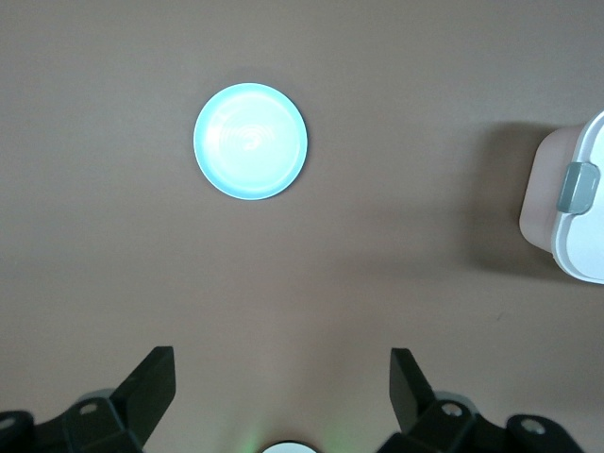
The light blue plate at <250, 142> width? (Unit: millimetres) 185 millimeters.
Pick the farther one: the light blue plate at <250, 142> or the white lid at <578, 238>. The light blue plate.
